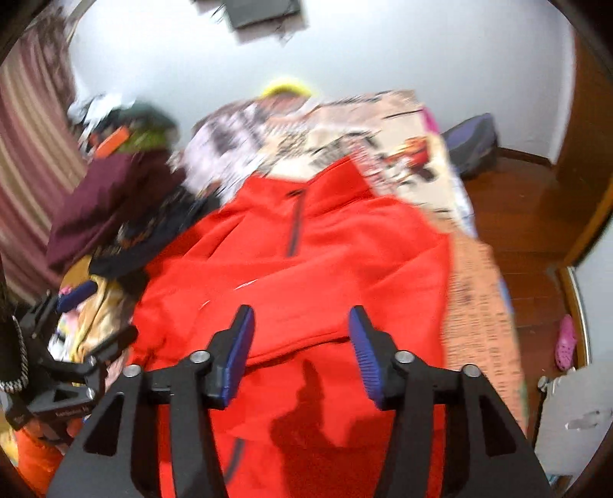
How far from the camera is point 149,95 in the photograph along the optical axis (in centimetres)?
116.2

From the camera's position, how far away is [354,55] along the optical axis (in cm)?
92.6

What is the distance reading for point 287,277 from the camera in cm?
25.0

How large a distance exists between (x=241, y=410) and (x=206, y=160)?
0.607 m

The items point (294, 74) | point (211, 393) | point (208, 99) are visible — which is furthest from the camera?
point (208, 99)

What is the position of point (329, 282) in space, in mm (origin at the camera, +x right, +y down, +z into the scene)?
(31, 29, 233)

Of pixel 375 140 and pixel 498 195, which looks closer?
pixel 375 140

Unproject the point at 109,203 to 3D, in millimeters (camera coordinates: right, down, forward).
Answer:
(-279, -74, 260)

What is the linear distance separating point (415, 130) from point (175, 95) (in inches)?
60.79

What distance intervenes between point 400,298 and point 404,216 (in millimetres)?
108

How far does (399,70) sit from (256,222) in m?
1.308

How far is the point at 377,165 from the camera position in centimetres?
48.4

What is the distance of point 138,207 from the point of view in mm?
302

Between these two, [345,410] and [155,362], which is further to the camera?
[155,362]

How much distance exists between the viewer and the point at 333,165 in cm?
30.6

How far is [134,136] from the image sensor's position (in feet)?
3.822

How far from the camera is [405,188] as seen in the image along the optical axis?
0.424 m

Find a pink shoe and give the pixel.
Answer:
[567,341]
